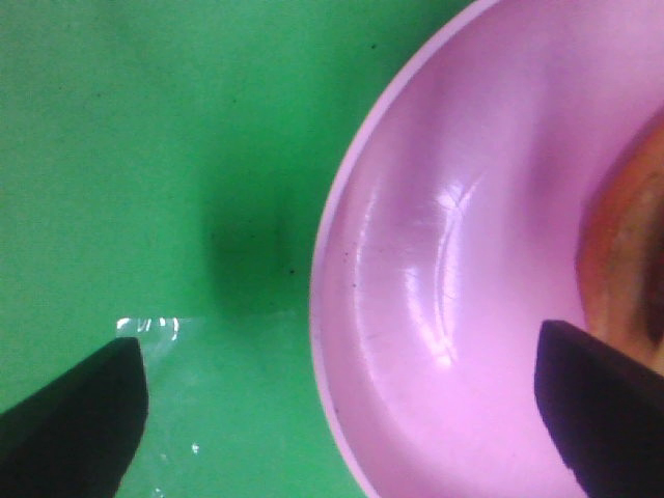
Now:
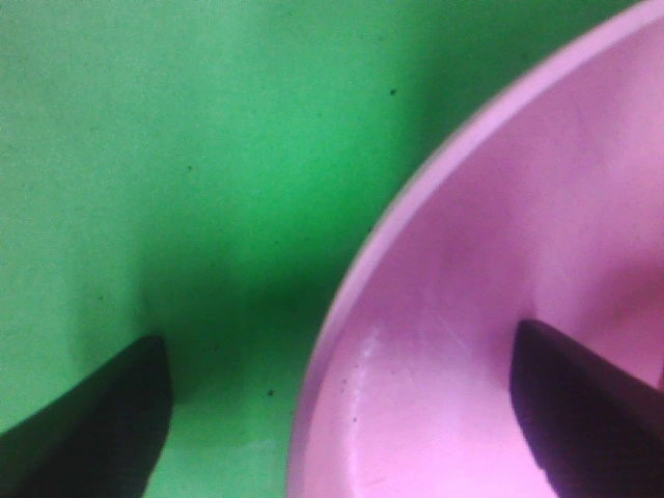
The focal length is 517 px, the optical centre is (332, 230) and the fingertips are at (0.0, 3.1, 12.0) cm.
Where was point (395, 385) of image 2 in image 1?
[382, 261]
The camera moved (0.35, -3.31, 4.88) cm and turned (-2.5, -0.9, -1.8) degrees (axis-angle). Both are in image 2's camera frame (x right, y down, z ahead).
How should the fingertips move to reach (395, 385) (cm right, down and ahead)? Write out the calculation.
Match in image 1: (382, 261)
Lens distortion: small
Without the rotation = (382, 261) rotated by (2.5, 0.9, 1.8) degrees = (389, 240)
Disparity in y = 240 - 385 = -145 px
Pixels from centre = 240 - 230 = 10 px
Depth = (focal length * move down - pixels from centre * move ahead) / disparity = (517 * (-3.31) - 10 * 4.88) / (-145) = (-1711.27 - 48.8) / (-145) = -1760.07 / (-145) = 12.1 cm
Right of the camera = (x - centre x) * depth / focal length = (395 - 332) * 12.1 / 517 = 1.5 cm
Down from the camera = (y - centre y) * depth / focal length = (385 - 230) * 12.1 / 517 = 3.6 cm
Offset = (right, down, depth) - fingertips = (1.5, 3.6, 12.1) - (0.0, 3.1, 12.0) = (1.5, 0.5, 0.1) cm
Between the fingers? yes
